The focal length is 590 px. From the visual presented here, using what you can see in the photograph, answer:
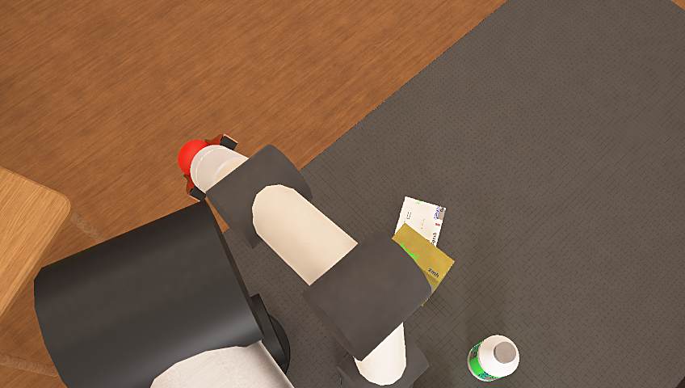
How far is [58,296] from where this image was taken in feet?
1.203

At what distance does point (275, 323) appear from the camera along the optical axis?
0.955 meters

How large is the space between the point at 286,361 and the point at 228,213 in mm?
283

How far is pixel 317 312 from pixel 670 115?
917mm

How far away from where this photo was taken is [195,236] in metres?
0.383

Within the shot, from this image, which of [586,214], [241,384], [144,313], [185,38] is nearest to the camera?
[144,313]

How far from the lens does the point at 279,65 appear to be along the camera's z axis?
2.176 meters

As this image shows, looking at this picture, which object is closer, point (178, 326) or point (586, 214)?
point (178, 326)

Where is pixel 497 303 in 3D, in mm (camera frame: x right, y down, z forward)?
(266, 187, 1008)

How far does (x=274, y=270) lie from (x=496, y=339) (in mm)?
386

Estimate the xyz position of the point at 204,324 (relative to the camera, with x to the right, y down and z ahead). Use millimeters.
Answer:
(-88, 83, 376)

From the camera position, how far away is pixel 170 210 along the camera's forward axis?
1.952 metres

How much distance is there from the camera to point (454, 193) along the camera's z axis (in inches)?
42.72

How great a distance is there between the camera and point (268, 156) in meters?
0.704

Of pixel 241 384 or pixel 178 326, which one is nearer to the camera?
pixel 178 326

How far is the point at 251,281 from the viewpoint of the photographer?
1.017 m

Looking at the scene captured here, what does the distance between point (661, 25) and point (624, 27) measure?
80mm

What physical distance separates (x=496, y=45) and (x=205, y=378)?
1.015 m

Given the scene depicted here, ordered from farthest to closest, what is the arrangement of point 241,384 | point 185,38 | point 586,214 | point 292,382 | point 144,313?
point 185,38 > point 586,214 > point 292,382 > point 241,384 > point 144,313

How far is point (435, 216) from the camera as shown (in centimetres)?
103.7

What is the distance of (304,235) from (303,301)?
408mm

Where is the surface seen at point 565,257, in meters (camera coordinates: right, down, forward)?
(0.395, 0.112, 1.041)
